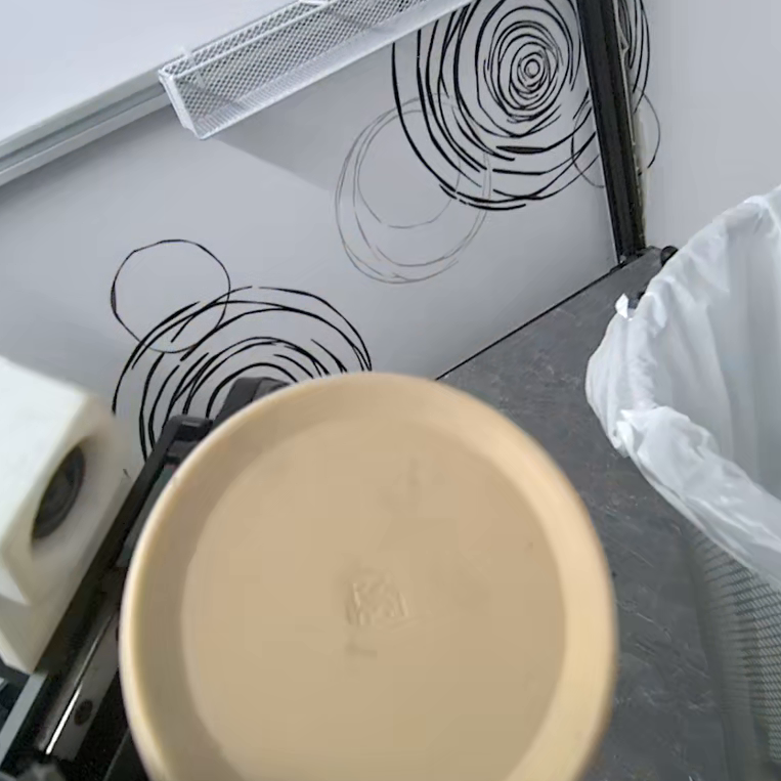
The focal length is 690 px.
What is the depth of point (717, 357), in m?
0.314
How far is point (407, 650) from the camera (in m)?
0.111
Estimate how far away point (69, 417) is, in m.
0.119
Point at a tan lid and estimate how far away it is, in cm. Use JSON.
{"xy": [367, 635], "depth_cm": 11.2}
